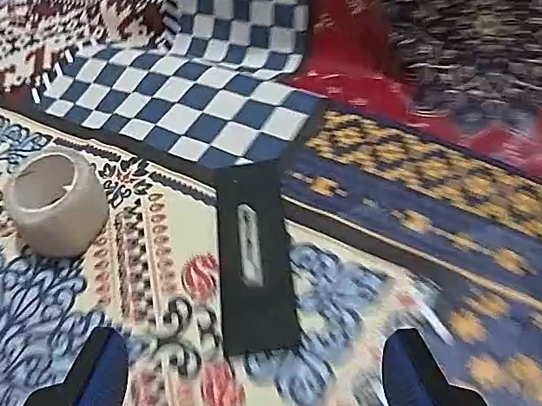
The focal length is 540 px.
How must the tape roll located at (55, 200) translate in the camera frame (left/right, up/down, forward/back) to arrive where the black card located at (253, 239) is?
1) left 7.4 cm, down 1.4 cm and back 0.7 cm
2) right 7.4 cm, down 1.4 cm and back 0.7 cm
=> 2
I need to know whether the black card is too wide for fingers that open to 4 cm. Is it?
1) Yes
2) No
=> 2
